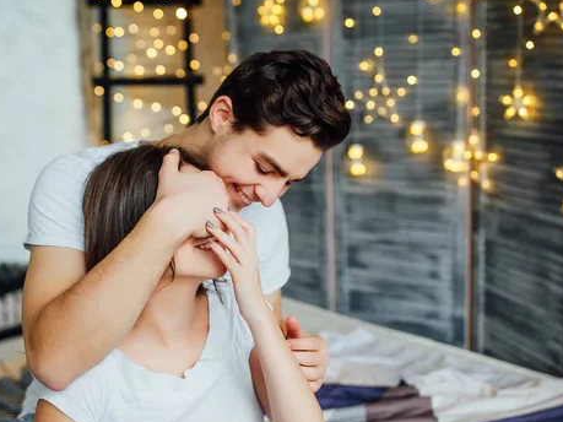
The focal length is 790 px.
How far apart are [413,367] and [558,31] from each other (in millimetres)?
1177

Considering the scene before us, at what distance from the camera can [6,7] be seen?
376 centimetres

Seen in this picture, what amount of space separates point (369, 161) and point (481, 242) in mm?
618

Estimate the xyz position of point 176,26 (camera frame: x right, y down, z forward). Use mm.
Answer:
(-547, -957, 4084)

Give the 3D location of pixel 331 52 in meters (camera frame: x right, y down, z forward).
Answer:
(0.22, -0.69, 3.43)

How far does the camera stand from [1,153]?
12.6 feet

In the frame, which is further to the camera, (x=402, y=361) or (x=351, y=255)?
(x=351, y=255)

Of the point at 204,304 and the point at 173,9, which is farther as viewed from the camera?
the point at 173,9

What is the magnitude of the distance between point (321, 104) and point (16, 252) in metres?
2.82

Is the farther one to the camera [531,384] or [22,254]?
[22,254]

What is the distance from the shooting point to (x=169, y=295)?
1402 mm

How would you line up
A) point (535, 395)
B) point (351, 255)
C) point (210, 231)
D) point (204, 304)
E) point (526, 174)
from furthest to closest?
point (351, 255) → point (526, 174) → point (535, 395) → point (204, 304) → point (210, 231)

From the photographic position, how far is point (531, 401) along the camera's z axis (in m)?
2.25

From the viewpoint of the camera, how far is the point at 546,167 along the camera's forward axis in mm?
2643

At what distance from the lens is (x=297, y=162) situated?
1.56 meters

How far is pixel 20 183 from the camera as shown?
392 cm

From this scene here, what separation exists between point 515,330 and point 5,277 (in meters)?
2.37

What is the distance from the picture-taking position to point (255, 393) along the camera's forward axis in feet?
4.86

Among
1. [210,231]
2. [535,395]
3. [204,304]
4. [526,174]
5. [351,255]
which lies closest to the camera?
[210,231]

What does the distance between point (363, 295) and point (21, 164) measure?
5.95ft

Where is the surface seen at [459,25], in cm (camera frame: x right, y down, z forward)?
(67, -70, 297)

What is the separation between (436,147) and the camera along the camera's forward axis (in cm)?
314

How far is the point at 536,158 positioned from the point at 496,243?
40cm
